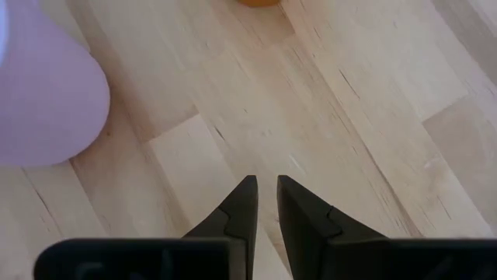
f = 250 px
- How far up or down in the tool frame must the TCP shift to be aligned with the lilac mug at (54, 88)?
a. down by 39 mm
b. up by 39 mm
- b. up by 39 mm
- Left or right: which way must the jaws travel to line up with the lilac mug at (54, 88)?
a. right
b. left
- b. left
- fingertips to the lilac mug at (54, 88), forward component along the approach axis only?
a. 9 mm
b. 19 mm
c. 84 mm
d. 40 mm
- b. 19 mm
